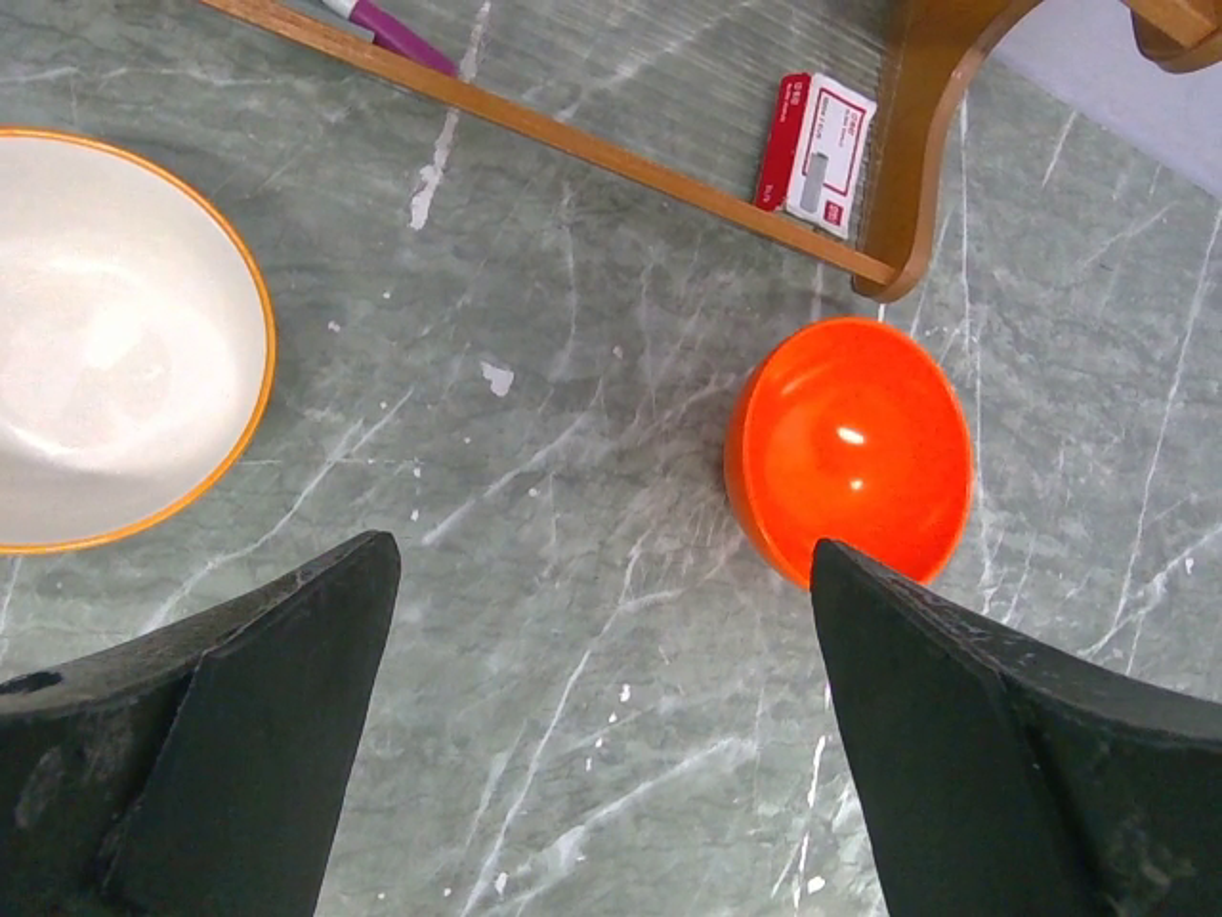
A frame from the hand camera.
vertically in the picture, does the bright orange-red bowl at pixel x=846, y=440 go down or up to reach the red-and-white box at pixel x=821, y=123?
Up

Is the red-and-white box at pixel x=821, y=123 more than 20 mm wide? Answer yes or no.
Yes

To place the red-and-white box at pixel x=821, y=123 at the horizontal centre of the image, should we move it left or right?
Left

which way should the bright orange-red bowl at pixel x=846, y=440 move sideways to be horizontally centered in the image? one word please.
Left

